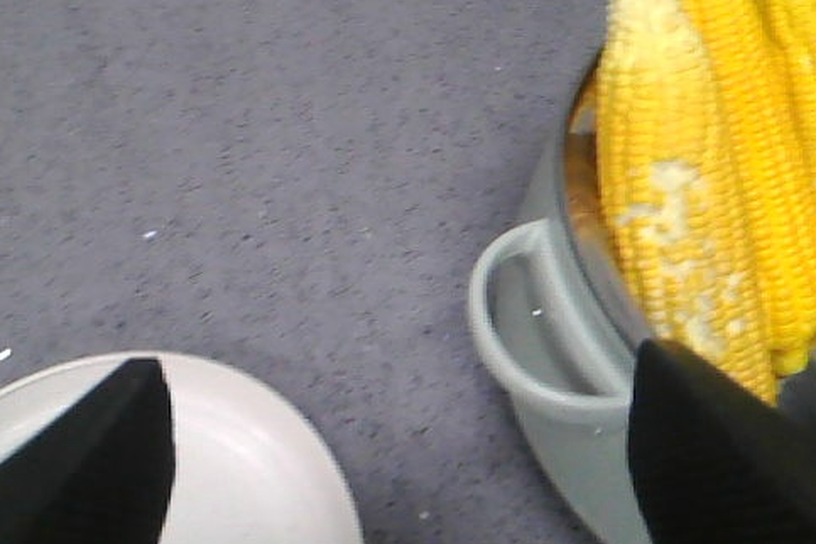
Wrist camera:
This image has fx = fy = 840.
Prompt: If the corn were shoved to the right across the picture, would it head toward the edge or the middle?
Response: the edge

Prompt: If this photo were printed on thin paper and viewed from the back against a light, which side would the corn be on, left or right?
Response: left

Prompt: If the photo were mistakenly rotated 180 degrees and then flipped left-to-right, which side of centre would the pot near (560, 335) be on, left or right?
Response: right

